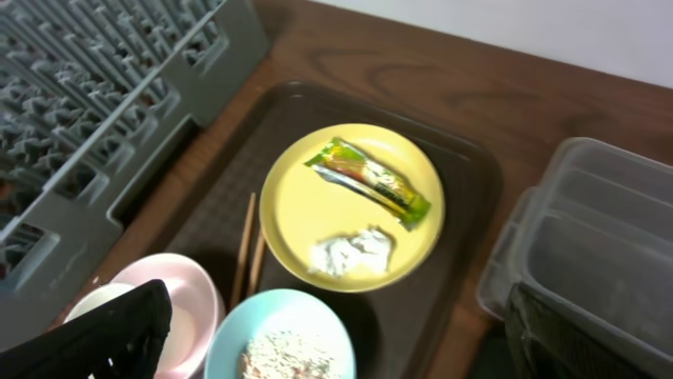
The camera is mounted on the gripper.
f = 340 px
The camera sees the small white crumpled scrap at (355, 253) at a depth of 32 cm.
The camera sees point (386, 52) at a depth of 46 cm.
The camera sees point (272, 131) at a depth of 42 cm.
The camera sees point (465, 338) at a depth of 30 cm.
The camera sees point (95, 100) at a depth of 46 cm.
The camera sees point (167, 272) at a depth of 33 cm.
